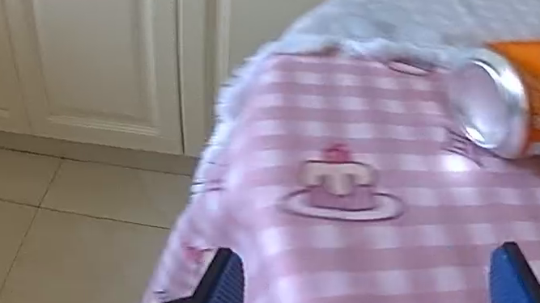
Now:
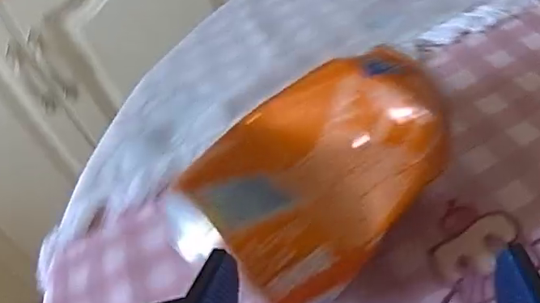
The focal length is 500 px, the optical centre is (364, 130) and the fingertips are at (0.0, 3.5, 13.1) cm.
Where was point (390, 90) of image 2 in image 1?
out of view
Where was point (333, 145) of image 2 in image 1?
out of view
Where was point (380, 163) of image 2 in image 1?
out of view
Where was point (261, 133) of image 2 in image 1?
[513, 54]
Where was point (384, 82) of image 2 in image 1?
out of view
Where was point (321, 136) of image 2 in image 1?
out of view
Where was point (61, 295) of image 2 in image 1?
[289, 84]
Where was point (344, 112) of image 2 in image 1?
out of view
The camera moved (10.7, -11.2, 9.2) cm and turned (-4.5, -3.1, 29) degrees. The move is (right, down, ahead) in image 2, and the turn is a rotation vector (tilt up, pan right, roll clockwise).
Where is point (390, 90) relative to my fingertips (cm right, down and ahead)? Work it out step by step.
Match in image 1: out of view, so can't triangulate
Depth ≈ 17.0 cm
Right of the camera = (x - centre x) · depth / focal length = (390 - 364) · 17.0 / 500 = 0.9 cm
Down from the camera = (y - centre y) · depth / focal length = (90 - 130) · 17.0 / 500 = -1.4 cm
From the fingertips = (right, down, depth) - fingertips = (0.9, -1.4, 17.0) - (0.0, 3.5, 13.1) = (0.9, -4.9, 3.9) cm
Would the fingertips close on that exact spot? no
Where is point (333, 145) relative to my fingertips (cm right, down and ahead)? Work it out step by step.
Match in image 1: out of view, so can't triangulate
Depth ≈ 17.5 cm
Right of the camera = (x - centre x) · depth / focal length = (333 - 364) · 17.5 / 500 = -1.1 cm
Down from the camera = (y - centre y) · depth / focal length = (145 - 130) · 17.5 / 500 = 0.5 cm
From the fingertips = (right, down, depth) - fingertips = (-1.1, 0.5, 17.5) - (0.0, 3.5, 13.1) = (-1.1, -3.0, 4.4) cm
Would the fingertips close on that exact spot? no
